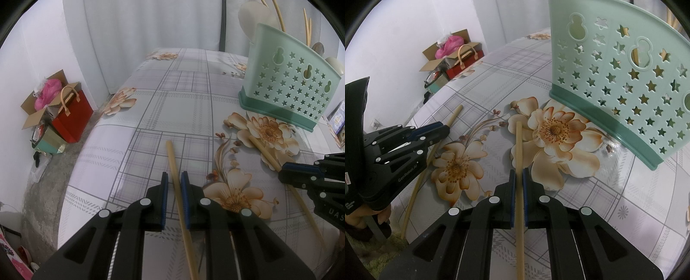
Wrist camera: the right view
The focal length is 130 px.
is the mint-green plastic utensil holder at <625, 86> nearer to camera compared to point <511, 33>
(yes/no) yes
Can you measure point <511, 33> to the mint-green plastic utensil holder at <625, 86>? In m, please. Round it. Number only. 1.15
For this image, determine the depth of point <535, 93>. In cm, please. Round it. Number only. 18
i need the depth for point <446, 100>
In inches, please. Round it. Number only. 8
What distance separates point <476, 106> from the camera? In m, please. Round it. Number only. 0.19
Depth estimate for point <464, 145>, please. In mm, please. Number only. 155
